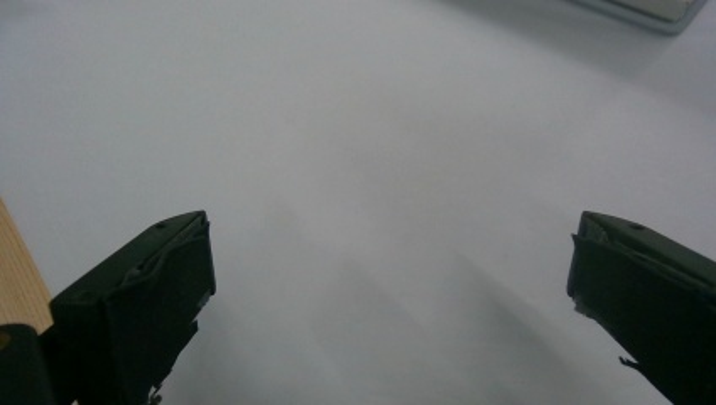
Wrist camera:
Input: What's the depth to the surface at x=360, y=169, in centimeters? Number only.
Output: 15.4
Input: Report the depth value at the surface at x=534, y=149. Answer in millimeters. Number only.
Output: 151
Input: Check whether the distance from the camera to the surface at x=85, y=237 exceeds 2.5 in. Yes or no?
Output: Yes.
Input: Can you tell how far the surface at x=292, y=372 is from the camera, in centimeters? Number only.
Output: 11.7
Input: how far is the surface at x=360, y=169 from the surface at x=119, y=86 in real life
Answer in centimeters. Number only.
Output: 14.5
